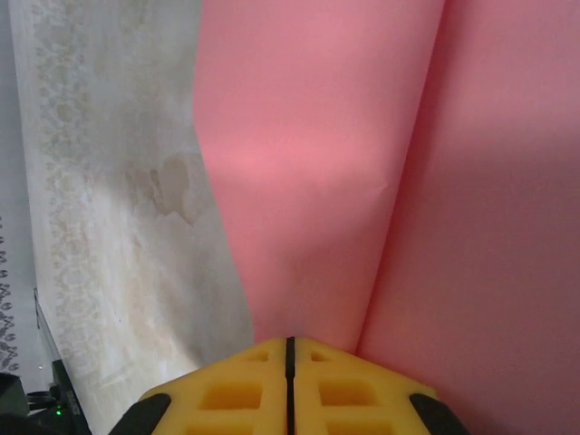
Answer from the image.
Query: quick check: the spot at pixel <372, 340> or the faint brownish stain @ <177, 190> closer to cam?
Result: the spot at pixel <372, 340>
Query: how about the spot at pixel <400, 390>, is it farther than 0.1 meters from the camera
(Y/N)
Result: N
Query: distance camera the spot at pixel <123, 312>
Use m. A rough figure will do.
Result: approx. 0.23 meters
